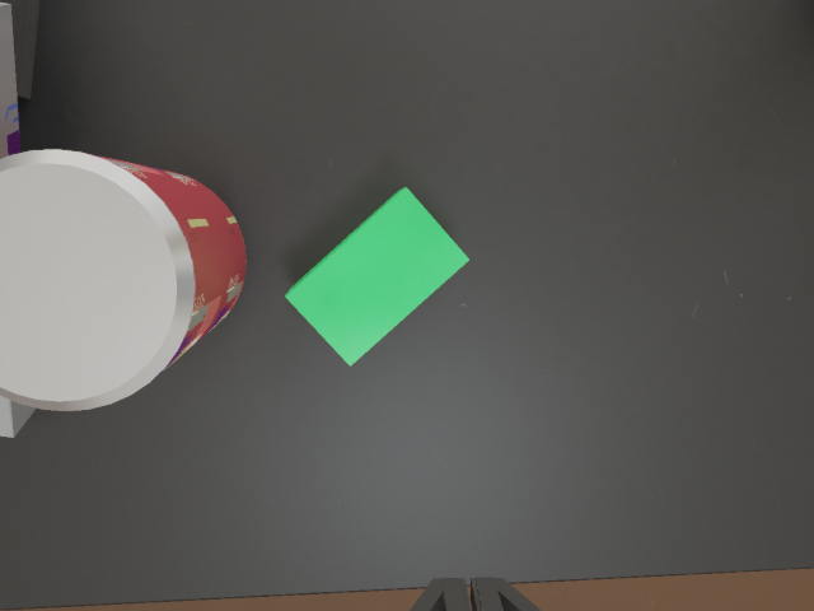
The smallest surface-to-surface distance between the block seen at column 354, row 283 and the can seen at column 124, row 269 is 2.0 centimeters.
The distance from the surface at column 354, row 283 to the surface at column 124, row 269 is 10.1 centimeters.
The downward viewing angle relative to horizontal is 81°.
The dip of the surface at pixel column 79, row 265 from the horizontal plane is 0°.
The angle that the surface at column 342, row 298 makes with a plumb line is 90°.
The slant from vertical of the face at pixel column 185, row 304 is 45°.
